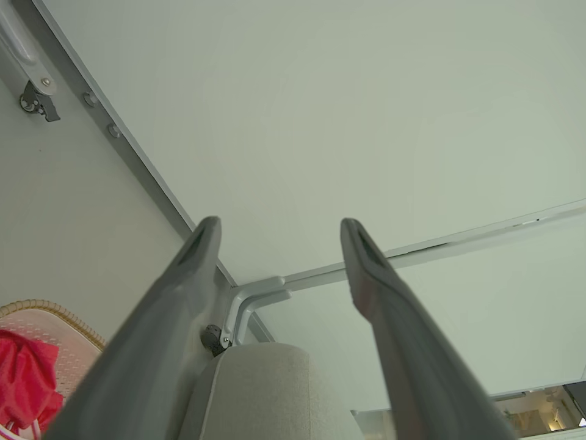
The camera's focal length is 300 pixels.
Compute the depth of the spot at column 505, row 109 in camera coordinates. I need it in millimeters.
Approximately 629 millimeters.
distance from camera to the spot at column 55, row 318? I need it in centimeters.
Approximately 34.9 centimeters.
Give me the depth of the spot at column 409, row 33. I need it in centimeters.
That's 55.3 centimeters.
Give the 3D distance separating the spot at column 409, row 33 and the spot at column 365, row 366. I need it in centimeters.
~115.6 centimeters
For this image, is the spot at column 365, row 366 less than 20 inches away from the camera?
nope
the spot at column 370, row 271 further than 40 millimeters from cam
yep
